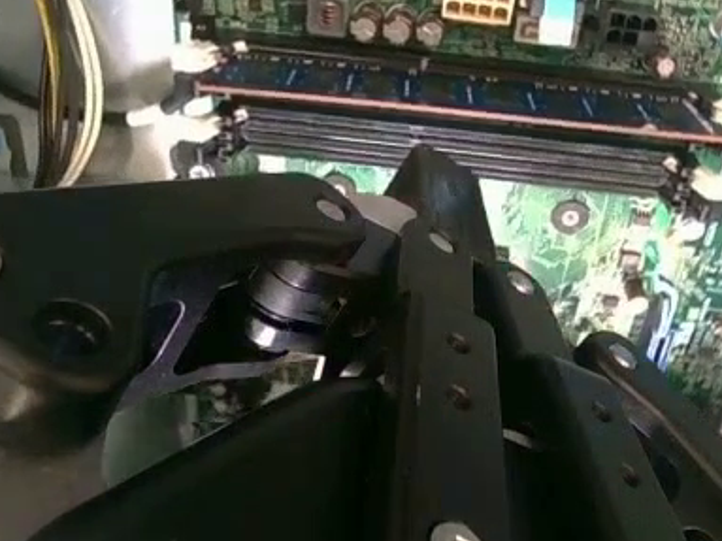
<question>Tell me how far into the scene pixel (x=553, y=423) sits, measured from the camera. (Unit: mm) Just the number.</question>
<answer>89</answer>
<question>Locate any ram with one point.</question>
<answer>(x=449, y=98)</answer>
